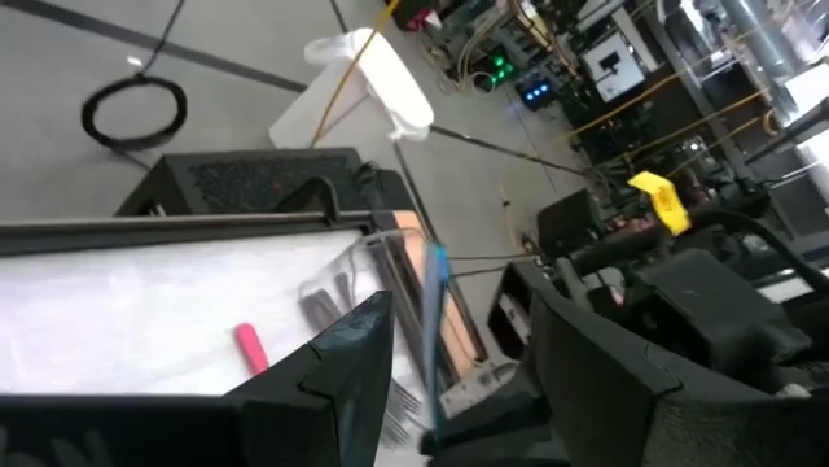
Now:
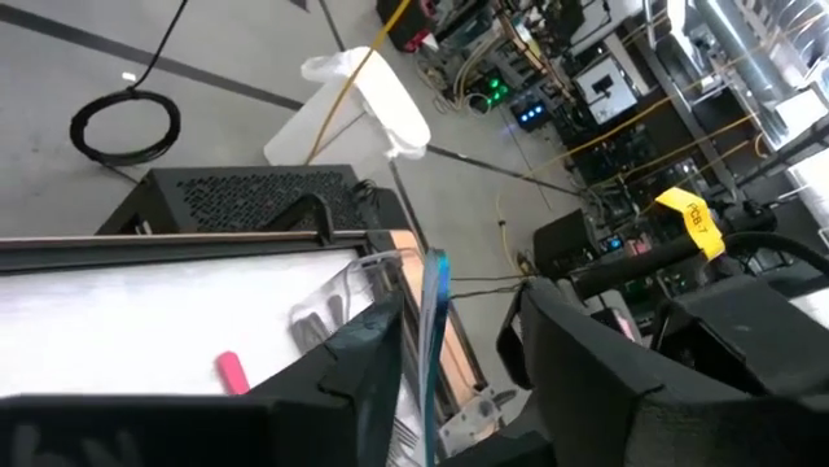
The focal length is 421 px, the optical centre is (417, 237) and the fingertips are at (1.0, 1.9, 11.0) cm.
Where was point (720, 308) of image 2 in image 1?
[671, 276]
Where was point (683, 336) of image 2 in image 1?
[644, 303]
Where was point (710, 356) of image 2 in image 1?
[668, 320]
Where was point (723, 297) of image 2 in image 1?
[674, 267]
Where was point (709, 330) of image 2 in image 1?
[663, 296]
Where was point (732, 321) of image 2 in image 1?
[681, 286]
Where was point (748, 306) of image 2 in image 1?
[696, 275]
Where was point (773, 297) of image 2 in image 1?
[717, 266]
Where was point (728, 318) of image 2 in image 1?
[678, 284]
